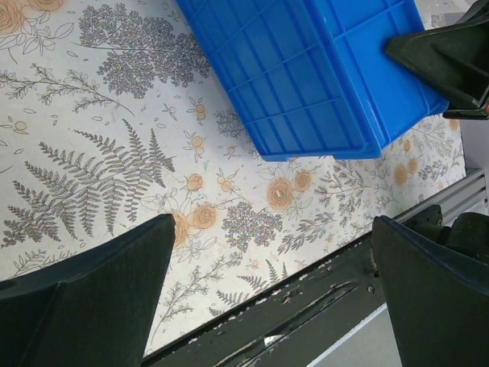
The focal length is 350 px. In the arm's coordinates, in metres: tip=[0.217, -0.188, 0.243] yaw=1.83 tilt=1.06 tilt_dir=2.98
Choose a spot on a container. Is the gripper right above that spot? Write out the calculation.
Container: at (292, 34)
Spot straight below the gripper: (132, 204)
Error right in the image: about 0.061 m
Error up in the image: about 0.124 m
Image right, in the arm's axes = (cos(yaw), sin(yaw)) = (cos(1.83), sin(1.83)) = (-0.256, 0.967)
Image up, in the arm's axes = (-sin(yaw), cos(yaw)) = (-0.967, -0.256)
Move = error right * image right + error up * image up = 0.061 * (-0.256, 0.967) + 0.124 * (-0.967, -0.256) = (-0.136, 0.027) m
Goal = tip + move = (0.217, -0.188) + (-0.136, 0.027) = (0.081, -0.161) m
Length of the move = sqrt((-0.136)^2 + 0.027^2) = 0.139 m
Lined up (within 0.02 m)? 0.139 >= 0.02, so no
